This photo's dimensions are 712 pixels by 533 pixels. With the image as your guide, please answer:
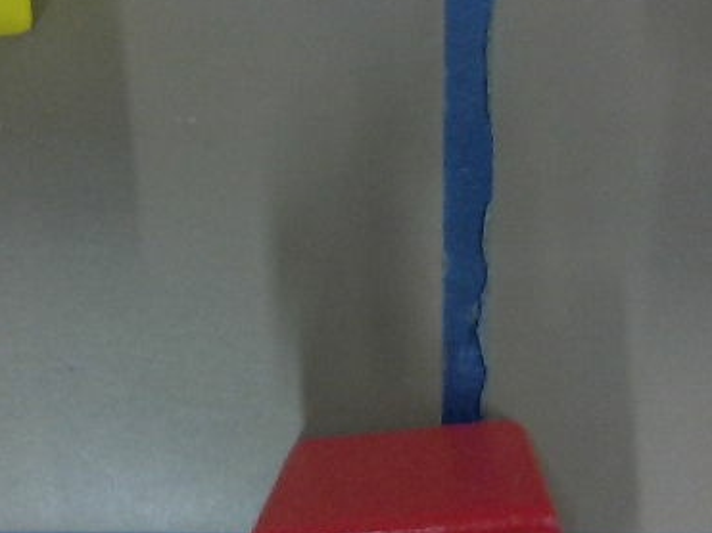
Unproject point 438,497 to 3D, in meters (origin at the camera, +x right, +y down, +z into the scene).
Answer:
(0.014, 0.038, 0.146)

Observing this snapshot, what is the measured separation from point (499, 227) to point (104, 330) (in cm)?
8.4

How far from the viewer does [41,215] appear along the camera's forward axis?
0.184 metres

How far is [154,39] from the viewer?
0.177 meters

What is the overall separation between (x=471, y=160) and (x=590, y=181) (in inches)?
0.94

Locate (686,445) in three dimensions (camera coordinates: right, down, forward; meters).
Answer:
(0.068, 0.037, 0.181)

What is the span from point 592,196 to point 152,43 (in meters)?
0.092

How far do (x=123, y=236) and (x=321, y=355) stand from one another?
0.154 ft

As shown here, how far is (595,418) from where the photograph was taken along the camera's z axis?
0.181 metres

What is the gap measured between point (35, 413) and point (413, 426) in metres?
0.079

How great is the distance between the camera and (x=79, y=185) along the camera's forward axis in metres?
0.182

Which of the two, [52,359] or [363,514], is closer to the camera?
[363,514]

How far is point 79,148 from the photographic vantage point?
18.1cm

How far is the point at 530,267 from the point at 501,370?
22 mm

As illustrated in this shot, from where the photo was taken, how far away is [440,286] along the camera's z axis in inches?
7.09

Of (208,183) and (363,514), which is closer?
(363,514)

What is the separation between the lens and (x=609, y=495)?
0.183 m

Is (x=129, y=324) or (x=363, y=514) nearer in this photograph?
(x=363, y=514)

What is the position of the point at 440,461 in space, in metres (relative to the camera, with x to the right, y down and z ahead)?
(0.015, 0.036, 0.163)

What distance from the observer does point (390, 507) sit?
0.475ft

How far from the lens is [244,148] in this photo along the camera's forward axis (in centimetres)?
17.9
